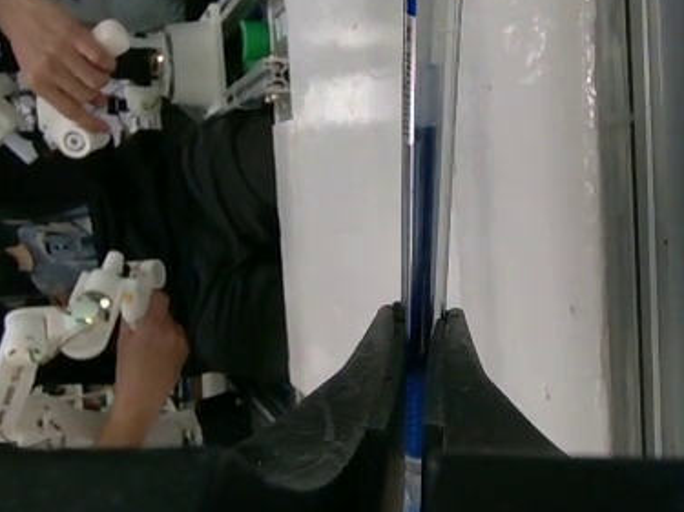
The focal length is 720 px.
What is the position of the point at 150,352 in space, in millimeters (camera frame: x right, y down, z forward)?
(-259, 132, 1040)

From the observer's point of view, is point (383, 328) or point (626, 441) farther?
point (626, 441)

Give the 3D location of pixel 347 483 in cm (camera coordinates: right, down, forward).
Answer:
(0.1, 2.0, 6.3)

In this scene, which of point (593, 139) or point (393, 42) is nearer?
point (593, 139)

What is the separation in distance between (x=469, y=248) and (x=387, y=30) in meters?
0.195

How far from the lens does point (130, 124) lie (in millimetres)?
1091

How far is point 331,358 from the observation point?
74.7 centimetres

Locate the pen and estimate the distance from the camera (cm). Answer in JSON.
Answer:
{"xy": [424, 110], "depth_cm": 11.5}

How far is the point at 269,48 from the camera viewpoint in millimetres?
855

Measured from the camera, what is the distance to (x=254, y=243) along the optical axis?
1.035 metres

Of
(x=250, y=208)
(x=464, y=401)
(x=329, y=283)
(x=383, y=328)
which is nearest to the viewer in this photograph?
(x=464, y=401)

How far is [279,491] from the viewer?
0.146 ft

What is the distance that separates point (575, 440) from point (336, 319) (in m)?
0.391

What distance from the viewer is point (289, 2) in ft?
2.517

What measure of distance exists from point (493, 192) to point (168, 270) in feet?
2.536

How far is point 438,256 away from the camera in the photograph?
13.2cm

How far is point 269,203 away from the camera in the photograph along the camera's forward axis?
0.988 metres

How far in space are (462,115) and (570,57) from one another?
112mm
